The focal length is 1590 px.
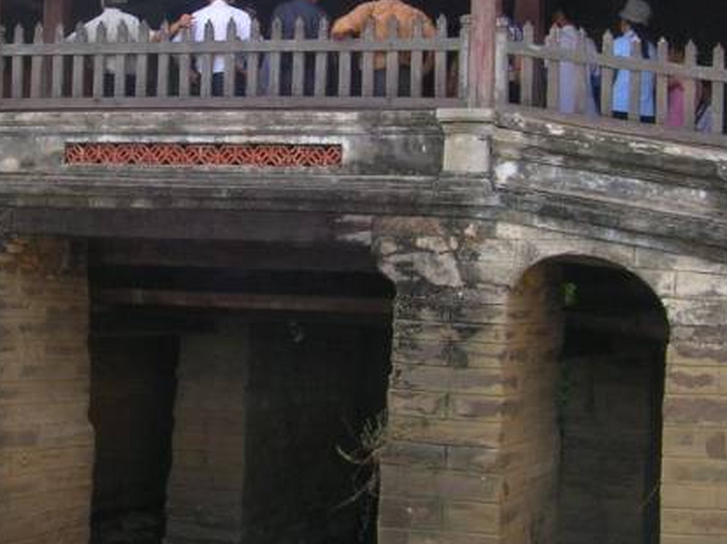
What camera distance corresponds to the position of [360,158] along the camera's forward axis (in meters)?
9.97

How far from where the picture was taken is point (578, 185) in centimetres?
960

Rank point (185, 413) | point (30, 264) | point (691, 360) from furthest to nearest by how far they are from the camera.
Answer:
point (185, 413) → point (30, 264) → point (691, 360)

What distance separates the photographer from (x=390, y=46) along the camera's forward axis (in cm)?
983

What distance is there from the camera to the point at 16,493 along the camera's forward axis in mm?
11239

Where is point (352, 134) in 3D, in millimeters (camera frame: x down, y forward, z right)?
(-866, 9984, -72)

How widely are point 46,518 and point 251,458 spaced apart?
330cm

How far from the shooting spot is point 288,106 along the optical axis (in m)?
10.1

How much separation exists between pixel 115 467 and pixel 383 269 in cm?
704

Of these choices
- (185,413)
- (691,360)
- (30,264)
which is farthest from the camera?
(185,413)

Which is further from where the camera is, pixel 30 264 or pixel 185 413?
pixel 185 413

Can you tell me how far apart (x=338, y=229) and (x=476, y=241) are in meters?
0.92

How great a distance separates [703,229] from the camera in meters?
9.31

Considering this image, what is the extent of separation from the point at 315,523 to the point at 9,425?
5.23 m

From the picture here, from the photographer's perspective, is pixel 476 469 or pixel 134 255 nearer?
pixel 476 469

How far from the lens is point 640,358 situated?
530 inches

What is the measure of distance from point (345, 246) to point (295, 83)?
4.07ft

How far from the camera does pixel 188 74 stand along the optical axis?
33.5 feet

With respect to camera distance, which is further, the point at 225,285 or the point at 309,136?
the point at 225,285

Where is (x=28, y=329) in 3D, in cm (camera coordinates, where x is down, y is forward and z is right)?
(40, 1132, -238)

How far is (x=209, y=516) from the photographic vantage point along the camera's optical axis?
1459cm

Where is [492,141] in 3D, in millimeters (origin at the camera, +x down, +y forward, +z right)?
(-794, 9664, 781)

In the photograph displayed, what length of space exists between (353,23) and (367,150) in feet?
2.87
